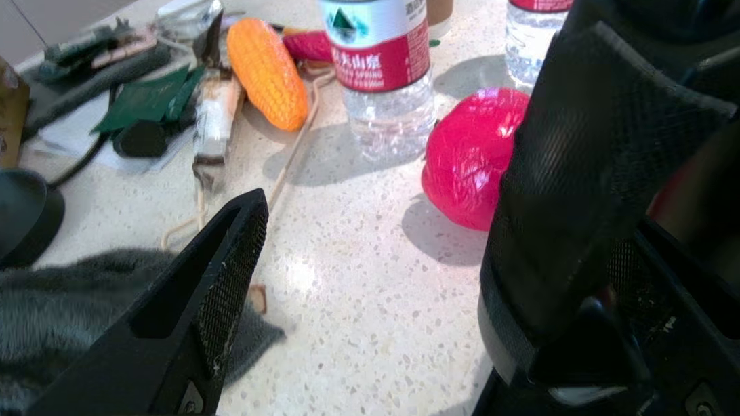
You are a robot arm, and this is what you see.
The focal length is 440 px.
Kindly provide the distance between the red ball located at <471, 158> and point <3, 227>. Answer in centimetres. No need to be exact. 34 cm
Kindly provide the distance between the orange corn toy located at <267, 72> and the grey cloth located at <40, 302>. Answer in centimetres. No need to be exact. 22 cm
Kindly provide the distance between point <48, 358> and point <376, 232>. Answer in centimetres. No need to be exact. 19 cm
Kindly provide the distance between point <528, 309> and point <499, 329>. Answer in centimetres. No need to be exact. 2 cm
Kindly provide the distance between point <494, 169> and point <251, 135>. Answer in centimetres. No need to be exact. 23 cm
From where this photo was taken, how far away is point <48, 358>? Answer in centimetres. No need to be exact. Depth: 23 cm.
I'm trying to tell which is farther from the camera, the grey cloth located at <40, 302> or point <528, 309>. The grey cloth located at <40, 302> is further.
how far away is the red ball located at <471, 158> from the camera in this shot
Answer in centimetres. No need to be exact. About 22 cm from the camera.
